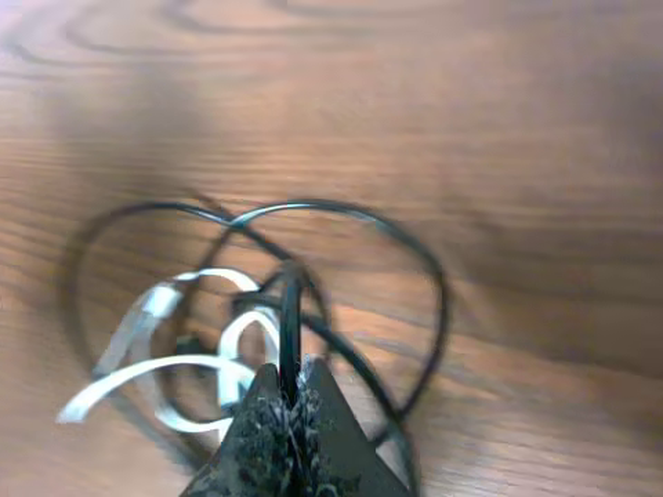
1. Is point (183, 352) in excess of 16 cm from the lens?
[A] Yes
[B] No
A
2. Is point (562, 191) in excess of 40 cm from the lens?
[A] Yes
[B] No
B
3. Is point (334, 127) in excess of 10 cm from the lens?
[A] No
[B] Yes
B
4. Is point (361, 55) in excess of 37 cm from the lens?
[A] No
[B] Yes
A
5. Is point (568, 354) in excess of 44 cm from the lens?
[A] No
[B] Yes
A
